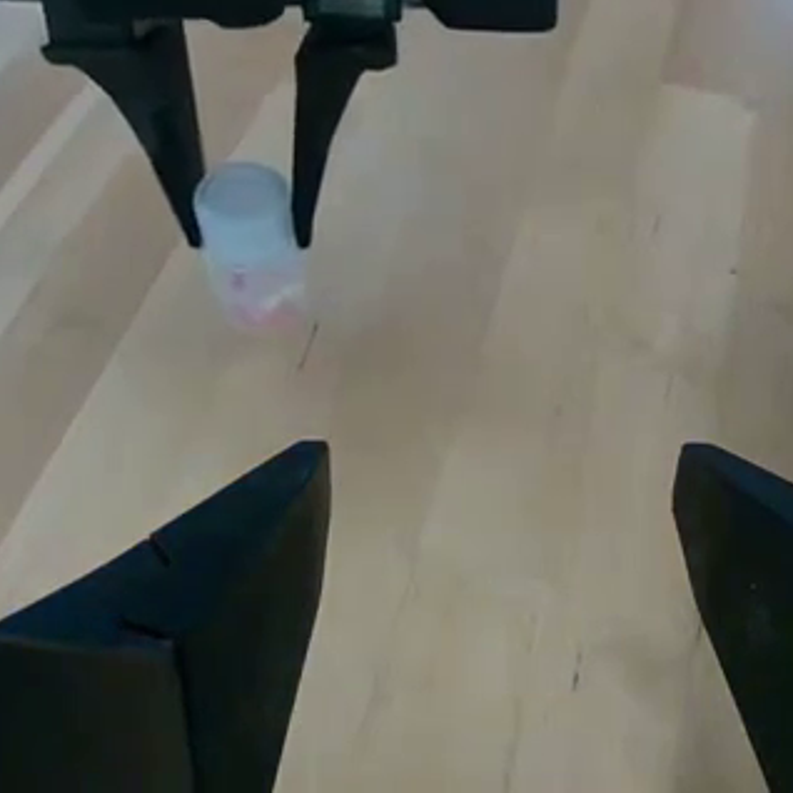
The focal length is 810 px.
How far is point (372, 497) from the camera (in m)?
0.292
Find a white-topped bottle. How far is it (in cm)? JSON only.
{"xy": [253, 255], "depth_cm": 27.2}
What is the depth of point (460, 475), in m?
0.296
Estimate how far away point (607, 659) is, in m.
0.262
